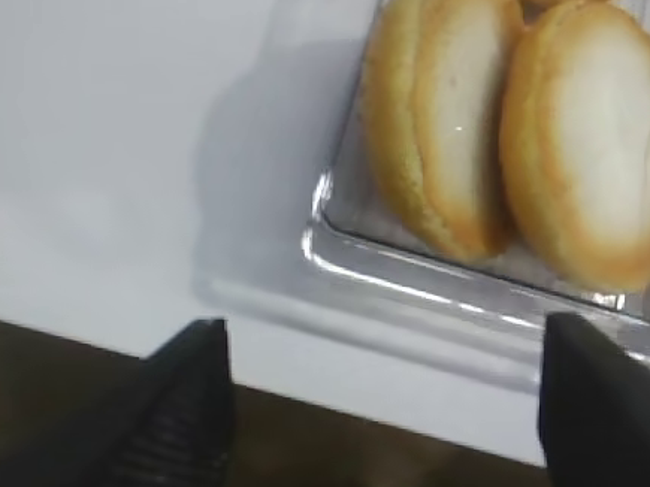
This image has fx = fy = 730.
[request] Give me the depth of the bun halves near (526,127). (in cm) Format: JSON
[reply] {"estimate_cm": 20.5}
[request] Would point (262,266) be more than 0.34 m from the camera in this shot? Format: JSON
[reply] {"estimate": false}
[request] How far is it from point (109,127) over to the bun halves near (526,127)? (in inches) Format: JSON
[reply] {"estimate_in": 5.7}
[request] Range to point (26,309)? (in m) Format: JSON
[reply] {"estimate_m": 0.247}
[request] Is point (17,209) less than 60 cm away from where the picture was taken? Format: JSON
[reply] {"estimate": true}
